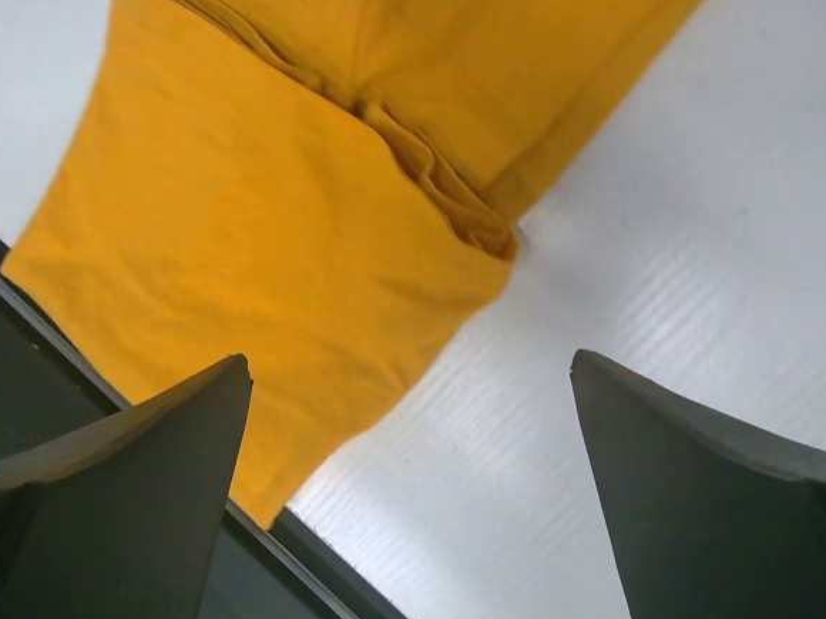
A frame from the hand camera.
(1) Q: lateral offset of the bunched fold ridge located at (435, 174) from the end effector's fingertips.
Solution: Roughly 10 millimetres right.
(2) Along the gripper's pointing direction, how far is the fingertip plane from the bunched fold ridge located at (435, 174)?
Solution: 109 millimetres along the approach axis.
